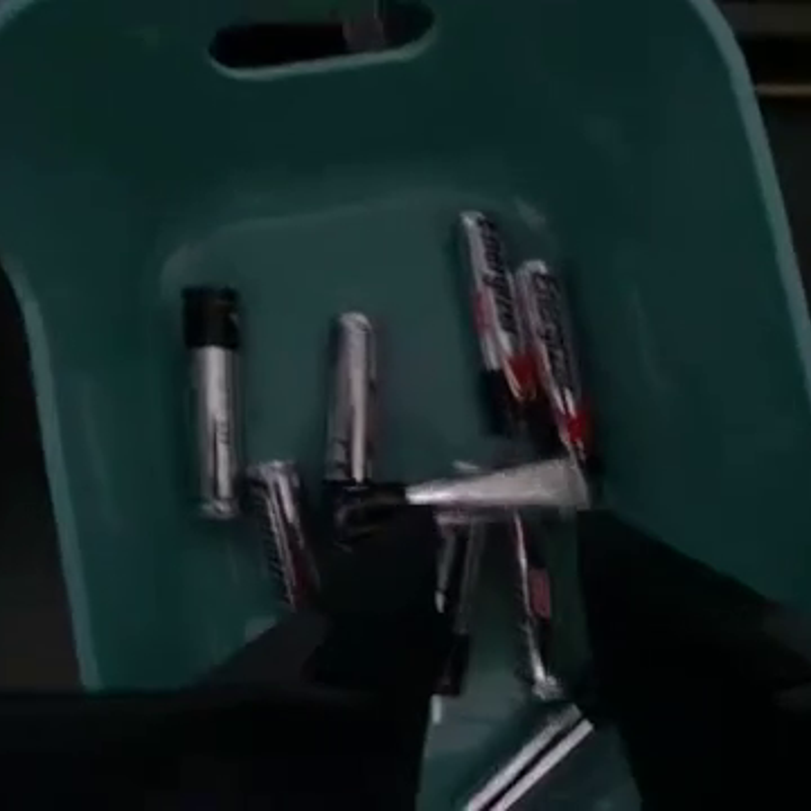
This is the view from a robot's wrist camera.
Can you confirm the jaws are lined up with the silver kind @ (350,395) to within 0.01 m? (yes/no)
No.
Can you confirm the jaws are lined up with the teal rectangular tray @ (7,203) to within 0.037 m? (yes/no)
No.
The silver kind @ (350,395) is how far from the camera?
0.140 m.
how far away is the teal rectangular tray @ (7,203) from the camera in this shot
0.103 m.
